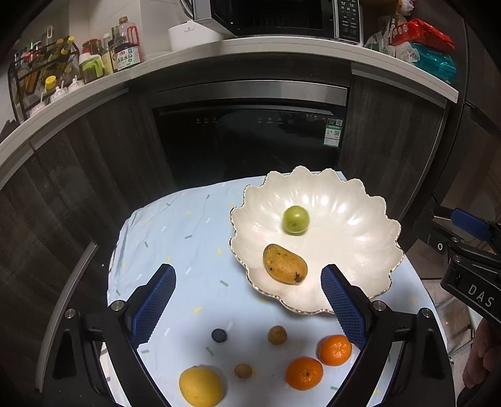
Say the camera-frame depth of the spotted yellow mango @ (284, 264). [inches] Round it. 10
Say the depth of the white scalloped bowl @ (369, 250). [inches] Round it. 11
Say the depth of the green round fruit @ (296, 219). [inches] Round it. 12
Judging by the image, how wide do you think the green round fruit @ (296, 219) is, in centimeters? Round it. 5
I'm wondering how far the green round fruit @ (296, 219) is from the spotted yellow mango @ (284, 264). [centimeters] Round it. 9
